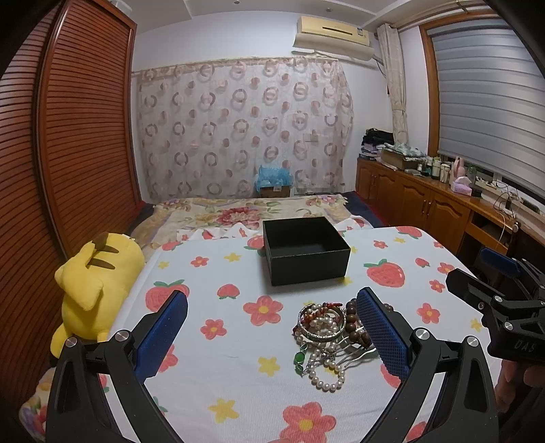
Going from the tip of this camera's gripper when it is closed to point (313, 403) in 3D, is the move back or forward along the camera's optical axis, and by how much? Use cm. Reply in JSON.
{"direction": "forward", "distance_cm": 2.9}

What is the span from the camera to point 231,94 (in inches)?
68.79

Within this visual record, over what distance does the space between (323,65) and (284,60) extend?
0.416 meters

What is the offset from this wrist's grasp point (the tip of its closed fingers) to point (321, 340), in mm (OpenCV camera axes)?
(58, 94, 89)

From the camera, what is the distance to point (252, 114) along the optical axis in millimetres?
1876

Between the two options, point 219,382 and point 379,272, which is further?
point 379,272

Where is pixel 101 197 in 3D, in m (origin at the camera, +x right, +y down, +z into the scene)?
(-0.837, -0.169, 0.766)

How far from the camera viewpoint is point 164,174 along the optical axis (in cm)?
199.8

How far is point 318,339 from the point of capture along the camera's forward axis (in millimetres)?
219

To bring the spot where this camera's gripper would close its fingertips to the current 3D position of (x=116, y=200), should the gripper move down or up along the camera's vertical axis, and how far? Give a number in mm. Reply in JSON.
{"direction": "up", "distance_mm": 208}

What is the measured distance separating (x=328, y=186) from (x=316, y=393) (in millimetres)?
2279

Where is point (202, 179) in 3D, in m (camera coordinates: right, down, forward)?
(-0.745, -0.557, 2.096)

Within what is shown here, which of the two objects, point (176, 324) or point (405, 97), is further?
point (405, 97)

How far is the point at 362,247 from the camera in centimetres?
41.9

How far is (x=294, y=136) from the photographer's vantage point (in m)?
2.031

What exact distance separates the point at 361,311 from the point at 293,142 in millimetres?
2197

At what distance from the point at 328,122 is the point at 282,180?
0.815 m

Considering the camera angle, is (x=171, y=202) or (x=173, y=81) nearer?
(x=171, y=202)

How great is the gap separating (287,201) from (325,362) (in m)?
1.324

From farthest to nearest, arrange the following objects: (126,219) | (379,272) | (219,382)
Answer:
(126,219), (379,272), (219,382)

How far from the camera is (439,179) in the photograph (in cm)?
132.9

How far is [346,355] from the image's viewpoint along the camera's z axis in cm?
20.9

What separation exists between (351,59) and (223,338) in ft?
8.843

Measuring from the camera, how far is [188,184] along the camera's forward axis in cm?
209.6

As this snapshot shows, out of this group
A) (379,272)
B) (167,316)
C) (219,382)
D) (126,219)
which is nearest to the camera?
(167,316)

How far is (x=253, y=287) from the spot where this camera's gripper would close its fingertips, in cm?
20.6

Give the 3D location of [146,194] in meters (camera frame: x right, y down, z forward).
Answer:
(-1.428, -0.431, 2.058)
